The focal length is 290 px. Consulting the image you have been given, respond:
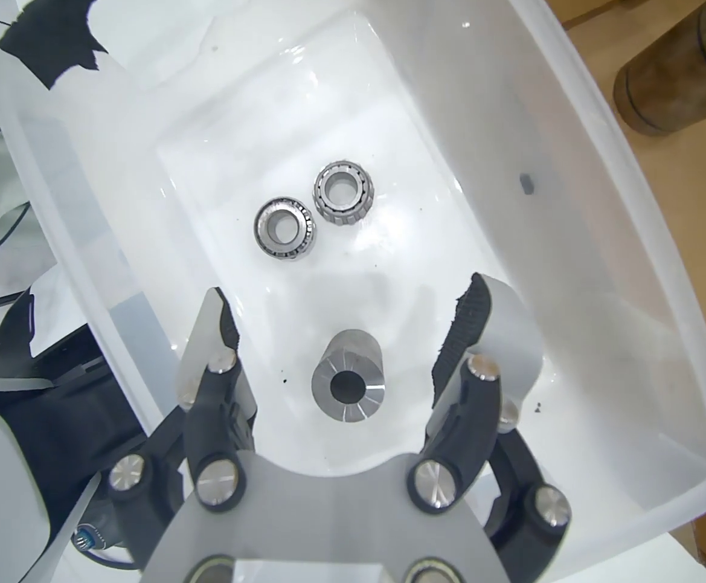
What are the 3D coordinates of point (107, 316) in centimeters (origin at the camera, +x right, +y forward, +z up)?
(-9.7, 10.7, -1.0)

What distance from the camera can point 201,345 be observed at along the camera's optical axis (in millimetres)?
90

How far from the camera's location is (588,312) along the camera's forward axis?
131mm

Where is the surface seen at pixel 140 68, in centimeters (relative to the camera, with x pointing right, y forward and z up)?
(-11.4, 13.8, 12.0)

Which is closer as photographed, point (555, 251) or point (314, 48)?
point (555, 251)

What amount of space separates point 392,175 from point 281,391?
0.164 m

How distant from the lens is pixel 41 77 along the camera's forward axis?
11.2cm

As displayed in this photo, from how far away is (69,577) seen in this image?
540mm

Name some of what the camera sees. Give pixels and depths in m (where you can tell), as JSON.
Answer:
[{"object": "clear plastic bin", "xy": [621, 176]}, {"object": "shiny metal sleeve", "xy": [350, 377], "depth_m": 0.149}, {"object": "dark cylindrical bushing", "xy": [674, 80]}]

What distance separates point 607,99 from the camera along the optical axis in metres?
0.164

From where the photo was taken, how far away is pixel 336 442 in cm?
20.2

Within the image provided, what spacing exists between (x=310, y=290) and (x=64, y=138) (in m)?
0.157

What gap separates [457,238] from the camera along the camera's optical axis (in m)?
0.182

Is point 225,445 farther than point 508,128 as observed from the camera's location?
No

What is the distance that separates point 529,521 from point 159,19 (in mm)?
234

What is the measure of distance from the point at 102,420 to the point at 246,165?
0.566m

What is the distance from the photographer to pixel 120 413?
0.492m

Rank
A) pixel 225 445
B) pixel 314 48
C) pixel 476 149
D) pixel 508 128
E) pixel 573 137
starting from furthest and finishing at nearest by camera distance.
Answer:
pixel 314 48
pixel 476 149
pixel 508 128
pixel 573 137
pixel 225 445
